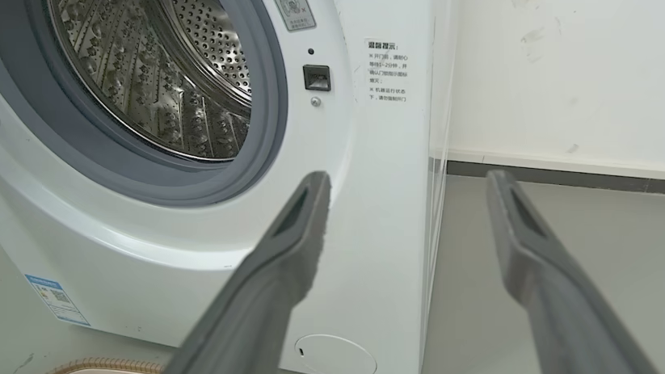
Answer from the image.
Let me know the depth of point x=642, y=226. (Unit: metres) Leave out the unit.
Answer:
0.787
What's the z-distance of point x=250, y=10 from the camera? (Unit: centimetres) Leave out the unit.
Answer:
32.6
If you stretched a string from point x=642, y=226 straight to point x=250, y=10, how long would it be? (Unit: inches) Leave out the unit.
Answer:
35.9
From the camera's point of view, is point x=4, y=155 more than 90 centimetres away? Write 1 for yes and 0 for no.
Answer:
0
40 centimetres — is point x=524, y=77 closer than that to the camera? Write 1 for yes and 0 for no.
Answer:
0
